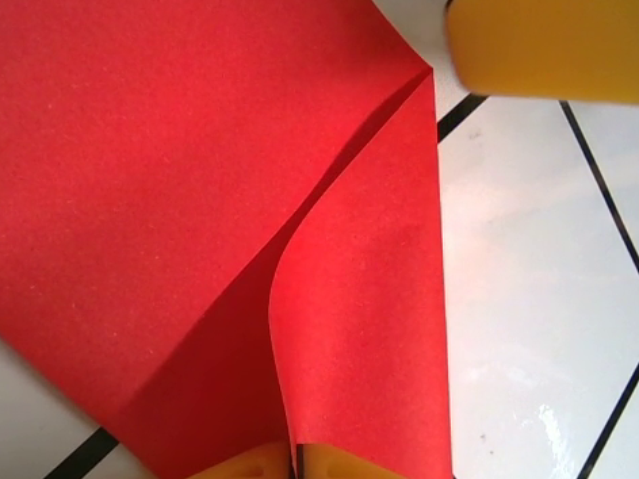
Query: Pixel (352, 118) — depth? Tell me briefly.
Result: The camera is separated from pixel (352, 118) by 11 centimetres.
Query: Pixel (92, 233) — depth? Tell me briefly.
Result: The camera is separated from pixel (92, 233) by 8 centimetres.
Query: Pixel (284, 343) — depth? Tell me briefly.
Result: The camera is separated from pixel (284, 343) by 9 centimetres.
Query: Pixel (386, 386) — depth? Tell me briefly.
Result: The camera is separated from pixel (386, 386) by 10 centimetres.
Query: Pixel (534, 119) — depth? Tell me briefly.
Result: The camera is separated from pixel (534, 119) by 15 centimetres.
